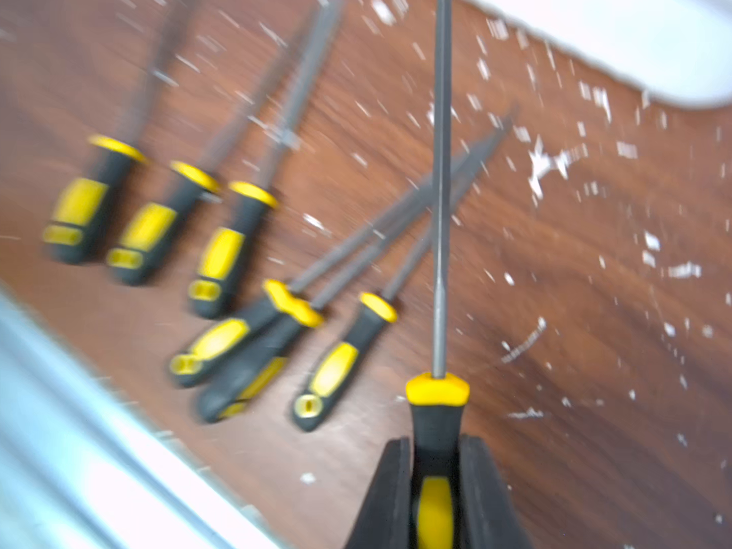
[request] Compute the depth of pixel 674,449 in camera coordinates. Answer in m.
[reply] Approximately 0.129 m.
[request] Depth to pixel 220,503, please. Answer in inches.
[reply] Estimated at 6.8 in.
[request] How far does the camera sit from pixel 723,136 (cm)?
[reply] About 14.3 cm from the camera.
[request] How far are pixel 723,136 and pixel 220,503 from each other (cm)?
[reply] Just about 29.6 cm.
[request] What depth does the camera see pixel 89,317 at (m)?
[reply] It's about 0.207 m away.
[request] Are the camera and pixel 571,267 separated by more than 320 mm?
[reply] No.
